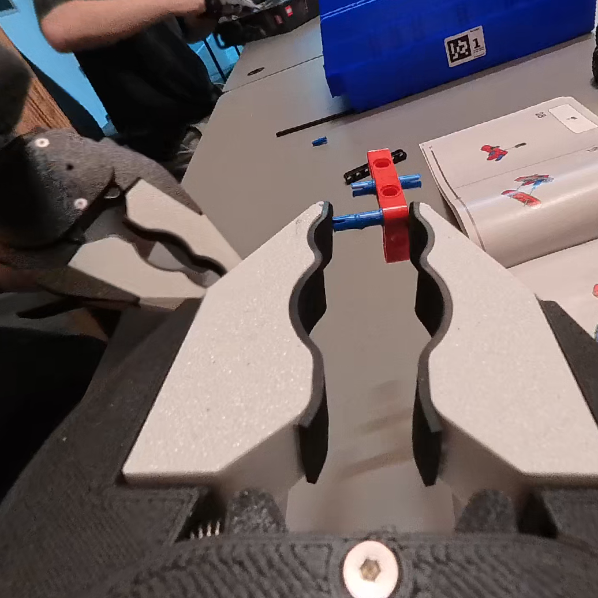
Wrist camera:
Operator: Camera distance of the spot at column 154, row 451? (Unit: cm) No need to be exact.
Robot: 7 centimetres
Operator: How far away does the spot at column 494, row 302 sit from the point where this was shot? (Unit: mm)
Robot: 88 millimetres
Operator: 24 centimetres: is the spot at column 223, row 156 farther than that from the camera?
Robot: yes
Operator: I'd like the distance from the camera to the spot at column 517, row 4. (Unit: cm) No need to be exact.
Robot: 40 centimetres
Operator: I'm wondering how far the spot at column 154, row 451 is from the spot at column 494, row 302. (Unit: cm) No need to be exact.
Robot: 6 centimetres
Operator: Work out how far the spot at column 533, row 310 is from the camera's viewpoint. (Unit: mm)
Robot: 85 millimetres
